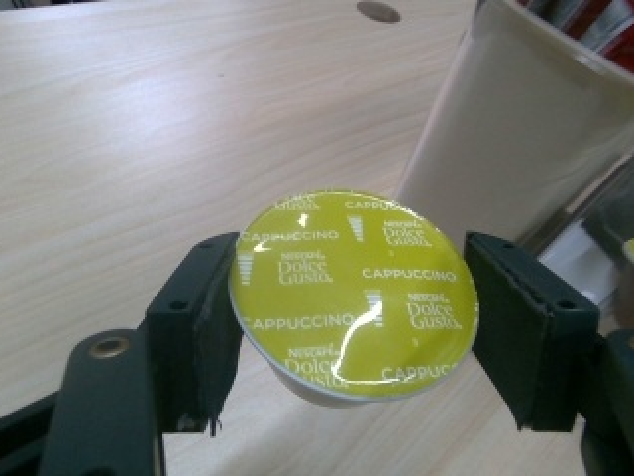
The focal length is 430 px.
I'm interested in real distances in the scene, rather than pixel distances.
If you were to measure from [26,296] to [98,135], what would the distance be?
113mm

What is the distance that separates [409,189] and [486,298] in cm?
13.4

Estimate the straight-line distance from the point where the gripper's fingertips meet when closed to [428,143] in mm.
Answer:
101

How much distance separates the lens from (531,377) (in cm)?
7.2

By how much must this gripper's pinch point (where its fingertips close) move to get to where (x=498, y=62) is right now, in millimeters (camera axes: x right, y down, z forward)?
(54, -68, 34)

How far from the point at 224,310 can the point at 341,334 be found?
22mm

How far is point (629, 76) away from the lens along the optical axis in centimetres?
12.0

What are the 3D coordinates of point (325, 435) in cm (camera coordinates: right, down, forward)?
(0.4, 8.1, 17.6)

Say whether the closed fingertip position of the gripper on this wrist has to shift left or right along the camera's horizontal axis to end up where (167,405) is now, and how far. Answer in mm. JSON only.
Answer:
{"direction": "left", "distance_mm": 32}

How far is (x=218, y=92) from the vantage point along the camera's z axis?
0.31 m

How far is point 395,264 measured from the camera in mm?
82

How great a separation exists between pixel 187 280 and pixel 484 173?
133 mm

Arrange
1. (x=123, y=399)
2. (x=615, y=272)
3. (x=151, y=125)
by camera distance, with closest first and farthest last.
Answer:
(x=123, y=399)
(x=615, y=272)
(x=151, y=125)

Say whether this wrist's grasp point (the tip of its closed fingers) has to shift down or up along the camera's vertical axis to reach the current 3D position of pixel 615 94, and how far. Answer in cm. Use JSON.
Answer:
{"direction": "up", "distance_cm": 4.9}

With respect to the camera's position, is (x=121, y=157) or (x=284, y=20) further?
(x=284, y=20)

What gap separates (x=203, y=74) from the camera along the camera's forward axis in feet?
1.05

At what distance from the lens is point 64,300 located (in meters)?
0.19

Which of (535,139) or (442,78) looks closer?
(535,139)

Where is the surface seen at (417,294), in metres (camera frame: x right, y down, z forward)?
(0.018, 0.010, 0.079)

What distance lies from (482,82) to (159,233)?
0.542 feet

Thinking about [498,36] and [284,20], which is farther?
[284,20]

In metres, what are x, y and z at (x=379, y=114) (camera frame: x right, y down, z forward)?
(0.048, -0.096, 0.334)

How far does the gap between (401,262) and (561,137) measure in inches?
3.72

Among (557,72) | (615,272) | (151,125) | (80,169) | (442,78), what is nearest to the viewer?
(557,72)

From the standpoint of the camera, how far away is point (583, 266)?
17.3cm

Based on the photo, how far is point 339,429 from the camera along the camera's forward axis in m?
0.18

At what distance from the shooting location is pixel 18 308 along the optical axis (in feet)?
0.60
